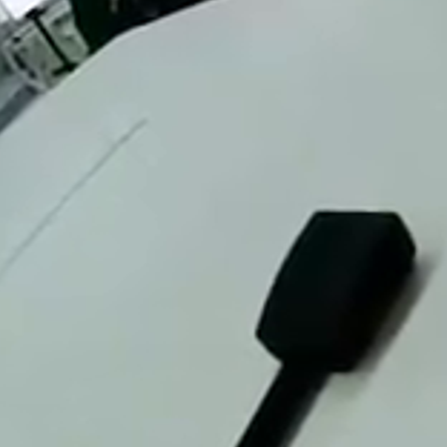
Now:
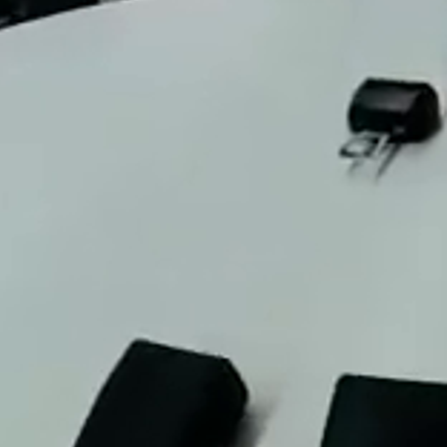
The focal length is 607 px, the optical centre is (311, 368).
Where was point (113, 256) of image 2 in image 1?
[286, 174]
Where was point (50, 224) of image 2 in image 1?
[225, 161]
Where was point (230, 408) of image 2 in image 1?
[401, 257]
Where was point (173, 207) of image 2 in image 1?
[334, 132]
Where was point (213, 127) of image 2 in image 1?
[359, 70]
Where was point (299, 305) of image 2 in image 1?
out of view
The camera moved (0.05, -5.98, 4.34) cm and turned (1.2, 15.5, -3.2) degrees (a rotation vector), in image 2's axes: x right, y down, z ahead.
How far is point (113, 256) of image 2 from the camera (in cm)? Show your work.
Match in image 1: (286, 174)
Lens distortion: too large to triangulate
Estimated depth ≈ 32.6 cm
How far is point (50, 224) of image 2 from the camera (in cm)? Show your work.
Match in image 1: (225, 161)
Lens distortion: too large to triangulate
Estimated depth ≈ 36.1 cm
